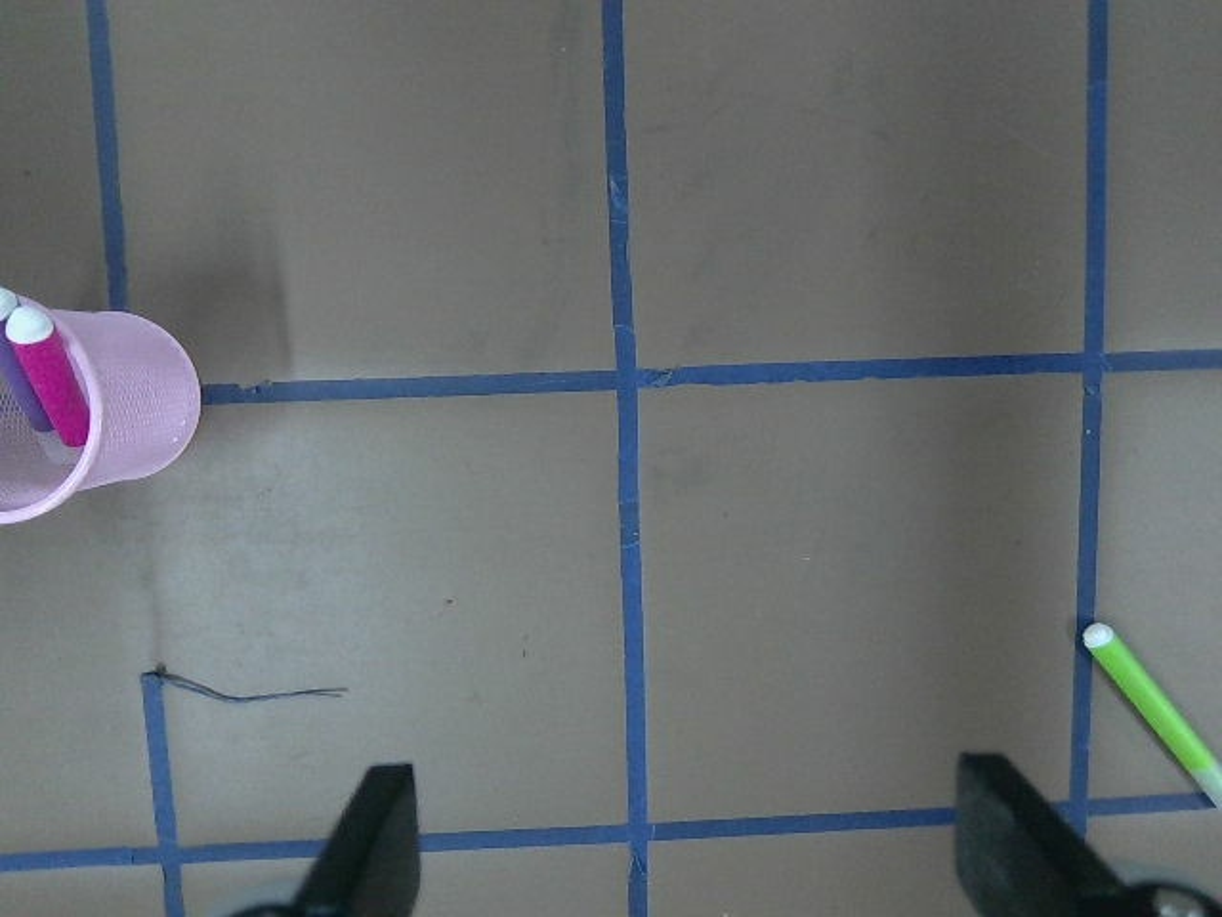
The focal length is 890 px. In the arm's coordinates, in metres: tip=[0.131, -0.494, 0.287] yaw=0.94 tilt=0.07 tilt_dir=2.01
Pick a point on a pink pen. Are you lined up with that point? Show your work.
Pink pen: pixel (48, 383)
Going straight down, the gripper lands at: (621, 544)
Error right in the picture ≈ -0.224 m
Error up in the picture ≈ 0.083 m
Picture right, in the arm's axes = (cos(yaw), sin(yaw)) = (cos(0.94), sin(0.94)) = (0.590, 0.808)
Picture up, in the arm's axes = (-sin(yaw), cos(yaw)) = (-0.808, 0.590)
Move = error right · picture right + error up · picture up = -0.224 · (0.590, 0.808) + 0.083 · (-0.808, 0.590) = (-0.199, -0.132) m
New position = tip + move = (0.131, -0.494) + (-0.199, -0.132) = (-0.068, -0.626) m
Length of the move = √((-0.199)² + (-0.132)²) = 0.239 m
Lined up (within 0.02 m)? 0.239 ≥ 0.02, so no
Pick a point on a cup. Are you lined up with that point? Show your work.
Cup: pixel (134, 409)
Going straight down, the gripper lands at: (621, 544)
Error right in the picture ≈ -0.203 m
Error up in the picture ≈ 0.072 m
Picture right, in the arm's axes = (cos(yaw), sin(yaw)) = (cos(0.94), sin(0.94)) = (0.590, 0.808)
Picture up, in the arm's axes = (-sin(yaw), cos(yaw)) = (-0.808, 0.590)
Move = error right · picture right + error up · picture up = -0.203 · (0.590, 0.808) + 0.072 · (-0.808, 0.590) = (-0.178, -0.122) m
New position = tip + move = (0.131, -0.494) + (-0.178, -0.122) = (-0.047, -0.616) m
Length of the move = √((-0.178)² + (-0.122)²) = 0.216 m
Lined up (within 0.02 m)? 0.216 ≥ 0.02, so no
